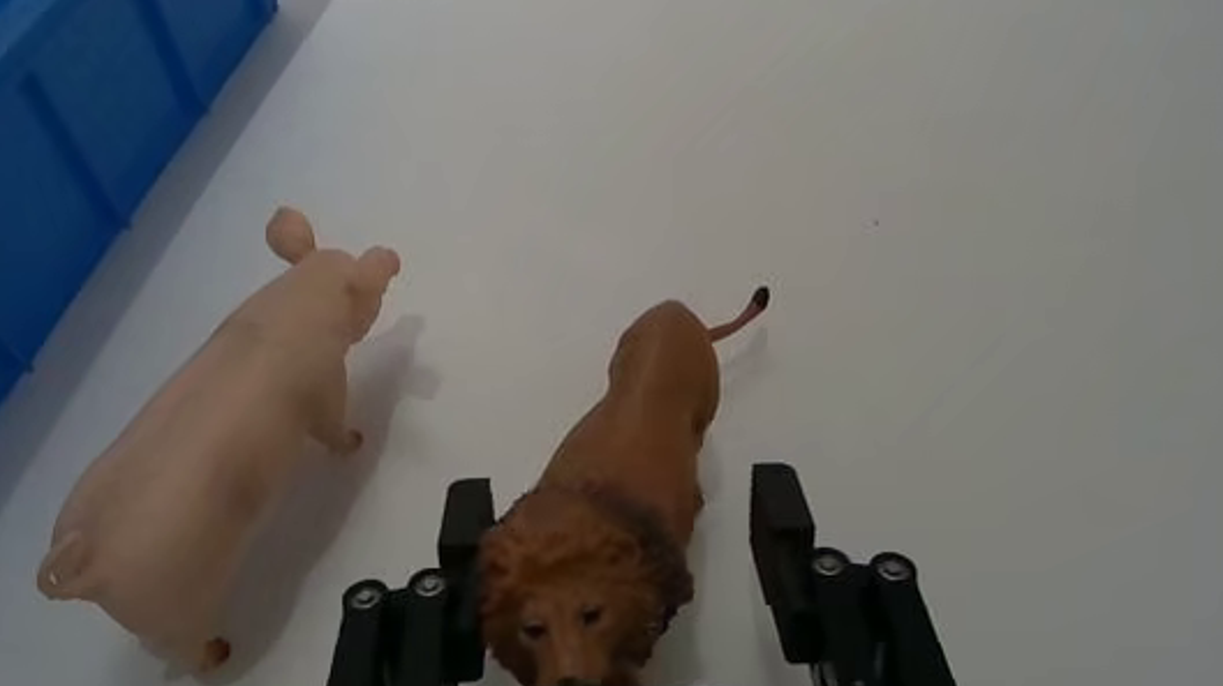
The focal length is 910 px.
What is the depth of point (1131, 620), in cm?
19.5
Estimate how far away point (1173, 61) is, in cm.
31.5
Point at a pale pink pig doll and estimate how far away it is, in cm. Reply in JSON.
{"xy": [156, 525], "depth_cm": 15.4}
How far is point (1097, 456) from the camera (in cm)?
21.9
